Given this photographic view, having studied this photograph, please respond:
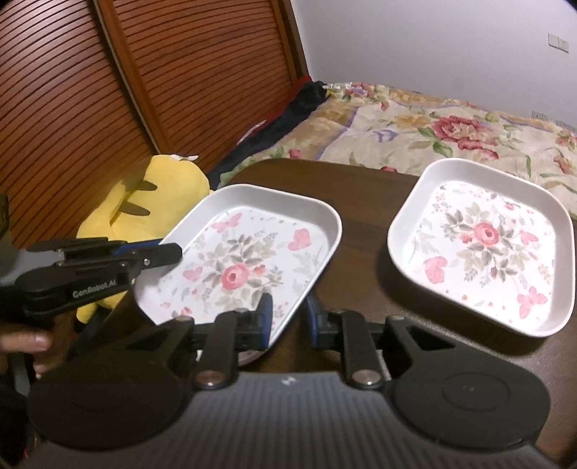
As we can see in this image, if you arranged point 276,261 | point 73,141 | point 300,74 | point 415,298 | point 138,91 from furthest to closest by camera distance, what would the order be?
point 300,74 > point 138,91 > point 73,141 > point 276,261 > point 415,298

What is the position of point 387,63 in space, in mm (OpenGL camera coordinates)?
(668, 1206, -1460)

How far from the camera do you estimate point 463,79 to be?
4.033ft

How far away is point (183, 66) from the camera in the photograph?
598 mm

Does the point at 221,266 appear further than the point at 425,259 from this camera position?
Yes

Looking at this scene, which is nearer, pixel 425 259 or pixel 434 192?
pixel 425 259

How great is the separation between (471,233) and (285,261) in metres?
0.143

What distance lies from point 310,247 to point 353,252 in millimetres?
33

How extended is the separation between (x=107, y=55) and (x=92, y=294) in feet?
2.167

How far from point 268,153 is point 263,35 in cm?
52.0

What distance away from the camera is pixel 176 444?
35 mm

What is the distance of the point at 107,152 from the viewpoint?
53.5 cm

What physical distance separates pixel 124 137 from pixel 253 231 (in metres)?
0.592

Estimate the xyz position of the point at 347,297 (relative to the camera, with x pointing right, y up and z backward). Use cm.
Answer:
(3.7, -3.8, -16.8)

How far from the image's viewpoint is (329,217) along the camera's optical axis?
19.0cm

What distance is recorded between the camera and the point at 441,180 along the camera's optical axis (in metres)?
0.207

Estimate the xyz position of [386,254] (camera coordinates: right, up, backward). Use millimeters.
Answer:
(69, -11, -184)

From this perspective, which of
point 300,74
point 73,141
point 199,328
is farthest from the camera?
point 300,74

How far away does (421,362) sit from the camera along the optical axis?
59 millimetres

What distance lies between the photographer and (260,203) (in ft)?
0.731

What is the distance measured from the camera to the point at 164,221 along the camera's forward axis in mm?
525

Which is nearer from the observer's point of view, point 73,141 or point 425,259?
point 425,259

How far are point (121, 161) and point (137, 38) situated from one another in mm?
337
